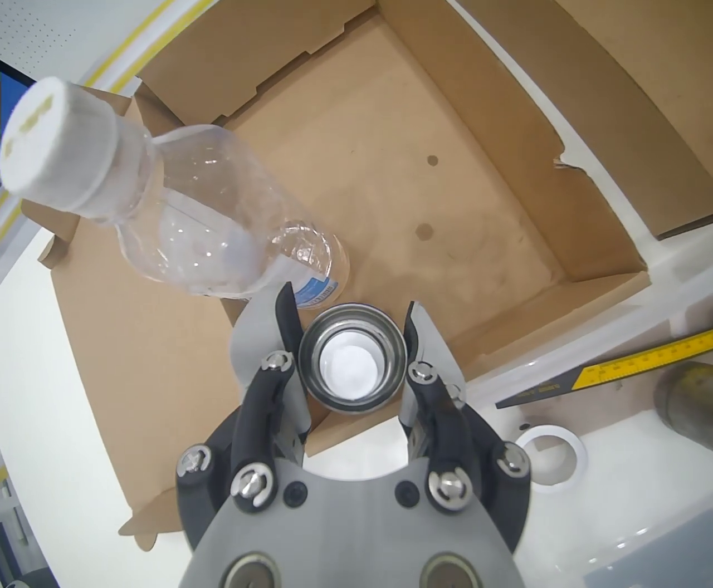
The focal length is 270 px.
please estimate depth for the surface at <234, 217>
Options: 10.5 inches | 6.1 inches | 18.1 inches | 3.5 inches

3.5 inches

closest to cam between the surface at <291, 336> and the surface at <391, 14>?
Options: the surface at <291, 336> | the surface at <391, 14>

the surface at <291, 336>

Camera-to-surface at <301, 127> range?
Options: 17.0 inches | 9.2 inches

9.2 inches

Where along the depth axis is the surface at <472, 200>, counting from the camera?
Options: 4.2 inches | 7.8 inches | 14.6 inches | 2.3 inches

7.8 inches

Which is further into the scene, the surface at <190, 465> or the surface at <343, 215>?
Options: the surface at <190, 465> | the surface at <343, 215>

the surface at <343, 215>

Give me the direct distance from the surface at <291, 336> to the surface at <391, 14>.
Options: 5.4 inches | 10.8 inches

10.8 inches

Any idea how far the surface at <190, 465> is from the surface at <301, 127>?
Options: 15.6 inches | 6.8 inches | 23.6 inches | 10.3 inches

10.3 inches

